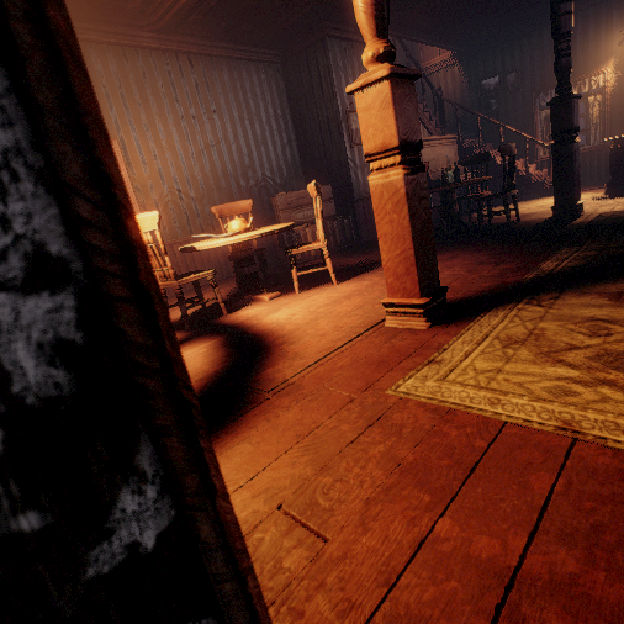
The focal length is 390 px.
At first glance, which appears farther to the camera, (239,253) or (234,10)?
(234,10)

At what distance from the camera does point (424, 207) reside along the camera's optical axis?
2.70 m

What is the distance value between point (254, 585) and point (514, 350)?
6.61 ft

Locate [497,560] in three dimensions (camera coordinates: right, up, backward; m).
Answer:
(0.50, -0.66, -1.02)

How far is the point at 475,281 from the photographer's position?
11.8ft

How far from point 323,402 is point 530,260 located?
2994 millimetres

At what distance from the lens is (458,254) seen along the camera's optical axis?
4946 mm

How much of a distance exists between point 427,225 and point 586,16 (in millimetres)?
9846

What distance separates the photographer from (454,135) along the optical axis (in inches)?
377

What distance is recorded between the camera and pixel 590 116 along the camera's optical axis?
9.05 m

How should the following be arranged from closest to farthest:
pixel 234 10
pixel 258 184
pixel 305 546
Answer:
pixel 305 546 → pixel 234 10 → pixel 258 184

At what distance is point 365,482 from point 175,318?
13.0 feet

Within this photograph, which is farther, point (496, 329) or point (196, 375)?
point (196, 375)

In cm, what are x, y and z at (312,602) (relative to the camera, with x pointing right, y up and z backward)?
(0, -77, -104)

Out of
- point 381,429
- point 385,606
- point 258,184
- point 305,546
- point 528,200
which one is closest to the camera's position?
point 385,606

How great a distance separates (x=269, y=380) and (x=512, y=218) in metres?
6.25

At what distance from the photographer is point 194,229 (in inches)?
275

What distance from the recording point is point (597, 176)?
30.6ft

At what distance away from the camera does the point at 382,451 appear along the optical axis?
156 centimetres

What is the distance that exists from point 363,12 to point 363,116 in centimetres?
56

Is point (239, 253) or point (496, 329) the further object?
point (239, 253)

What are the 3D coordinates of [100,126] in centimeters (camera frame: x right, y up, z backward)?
(-16, 14, -31)

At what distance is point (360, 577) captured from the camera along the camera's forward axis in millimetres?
1070
